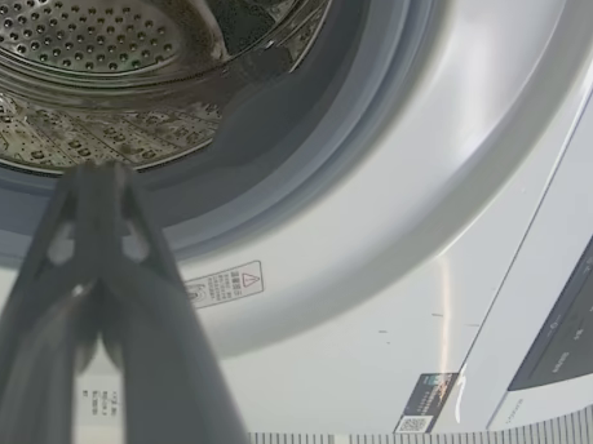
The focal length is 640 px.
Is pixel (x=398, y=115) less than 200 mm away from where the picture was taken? no
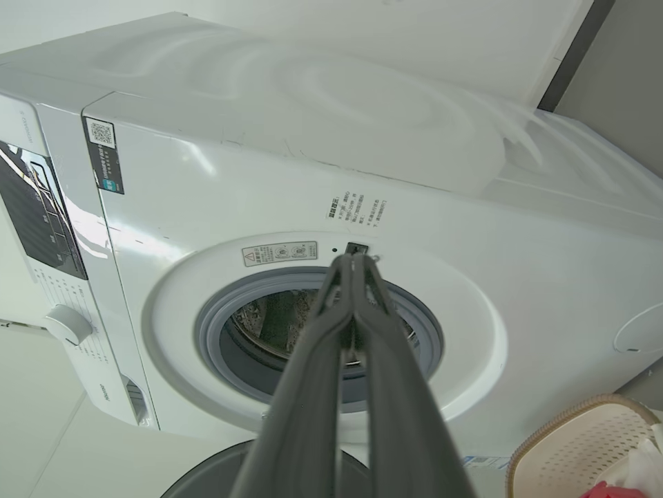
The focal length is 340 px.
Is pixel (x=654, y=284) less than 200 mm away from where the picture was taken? no
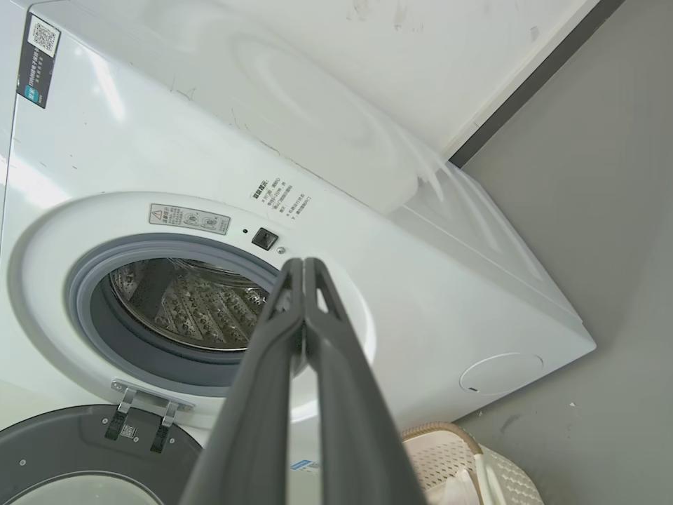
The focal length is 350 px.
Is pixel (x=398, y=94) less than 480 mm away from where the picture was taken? no
